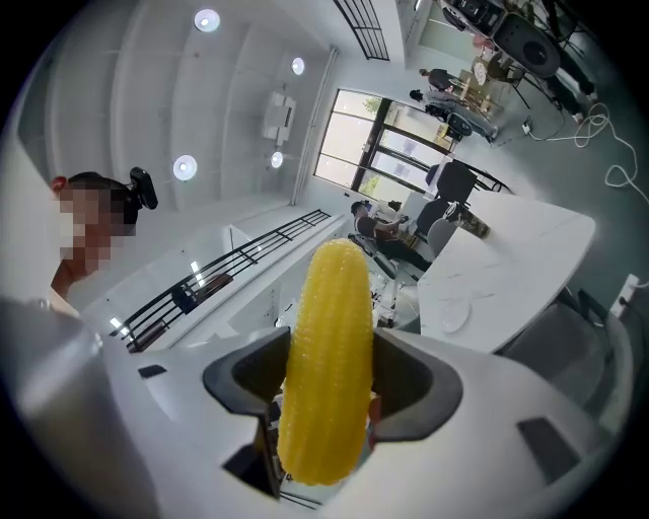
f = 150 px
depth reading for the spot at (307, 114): 13.1 ft
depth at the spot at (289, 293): 13.6 ft
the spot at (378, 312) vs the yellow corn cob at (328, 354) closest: the yellow corn cob at (328, 354)
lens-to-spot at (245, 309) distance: 7.4 ft
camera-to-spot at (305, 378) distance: 0.2 ft
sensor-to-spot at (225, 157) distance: 10.9 ft
